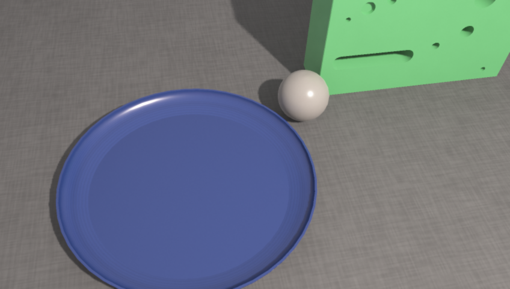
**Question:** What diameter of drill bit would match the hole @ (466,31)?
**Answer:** Approximately 11 mm

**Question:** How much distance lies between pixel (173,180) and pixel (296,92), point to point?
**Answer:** Approximately 111 mm

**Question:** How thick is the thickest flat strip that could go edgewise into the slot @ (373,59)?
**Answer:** Approximately 13 mm

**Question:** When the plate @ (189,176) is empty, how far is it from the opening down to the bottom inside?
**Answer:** Approximately 11 mm

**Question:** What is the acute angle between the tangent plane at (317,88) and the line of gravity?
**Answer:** Approximately 54 degrees

